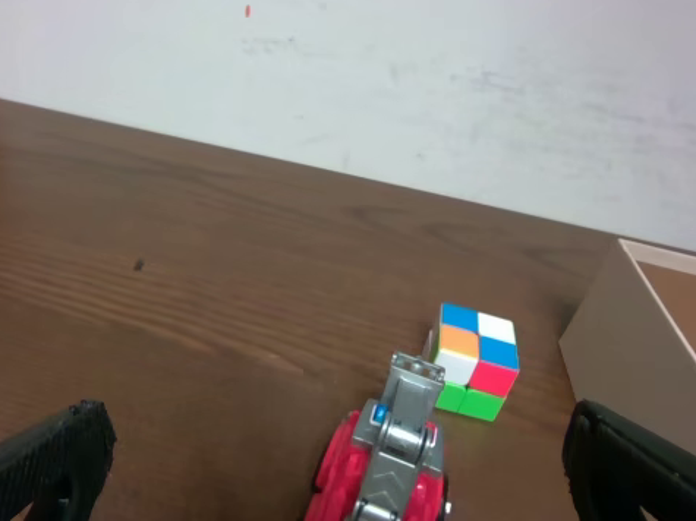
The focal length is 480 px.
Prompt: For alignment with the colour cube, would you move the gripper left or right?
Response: Right, I think.

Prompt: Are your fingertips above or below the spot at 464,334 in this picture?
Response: The fingertips appear below the spot at 464,334 in the picture.

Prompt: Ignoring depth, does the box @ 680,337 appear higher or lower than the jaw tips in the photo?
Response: In the photo, the box @ 680,337 appears higher than the jaw tips.

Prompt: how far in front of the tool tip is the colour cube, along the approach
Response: About 175 millimeters along the axis.

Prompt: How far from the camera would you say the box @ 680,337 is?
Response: About 246 millimeters.

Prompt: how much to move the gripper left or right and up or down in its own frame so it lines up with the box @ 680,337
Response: Move 183 millimeters right and 73 millimeters down.

